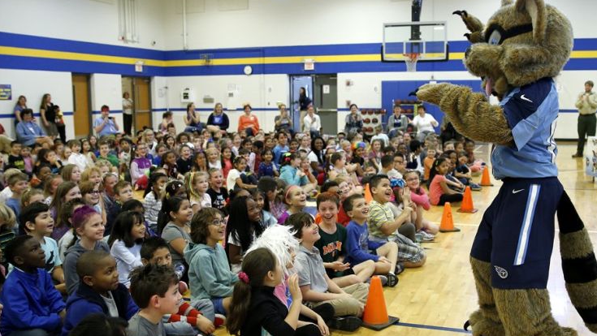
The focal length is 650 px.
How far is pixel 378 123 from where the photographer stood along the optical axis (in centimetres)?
1683

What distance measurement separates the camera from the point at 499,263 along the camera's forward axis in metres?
3.43

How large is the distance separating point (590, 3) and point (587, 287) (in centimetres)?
1518

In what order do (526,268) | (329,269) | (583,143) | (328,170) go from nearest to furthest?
(526,268)
(329,269)
(328,170)
(583,143)

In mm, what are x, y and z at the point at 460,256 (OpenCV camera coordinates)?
(1577, 867, 6226)

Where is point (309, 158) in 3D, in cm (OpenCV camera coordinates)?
(19, -15, 1038)

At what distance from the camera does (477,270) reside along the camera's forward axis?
379 cm

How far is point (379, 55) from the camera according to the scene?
18781 mm

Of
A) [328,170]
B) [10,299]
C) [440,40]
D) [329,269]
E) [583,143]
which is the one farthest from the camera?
[440,40]

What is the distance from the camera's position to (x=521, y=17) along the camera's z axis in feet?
11.8

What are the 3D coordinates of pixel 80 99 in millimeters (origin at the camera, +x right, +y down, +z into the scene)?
(-5847, -1848, 18020)

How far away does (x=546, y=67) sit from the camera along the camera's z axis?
3.46 metres

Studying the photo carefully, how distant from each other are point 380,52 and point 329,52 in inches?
60.6

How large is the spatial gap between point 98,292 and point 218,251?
1470 millimetres

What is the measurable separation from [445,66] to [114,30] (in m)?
9.38

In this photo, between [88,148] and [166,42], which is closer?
[88,148]

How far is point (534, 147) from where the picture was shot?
348cm

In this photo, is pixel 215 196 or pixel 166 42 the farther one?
pixel 166 42

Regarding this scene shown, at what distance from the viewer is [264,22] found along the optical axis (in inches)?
786

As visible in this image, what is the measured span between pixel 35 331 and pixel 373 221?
10.0 ft

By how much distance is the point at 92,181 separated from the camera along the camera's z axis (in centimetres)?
603

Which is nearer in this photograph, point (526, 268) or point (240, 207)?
point (526, 268)

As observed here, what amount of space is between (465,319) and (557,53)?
6.50ft
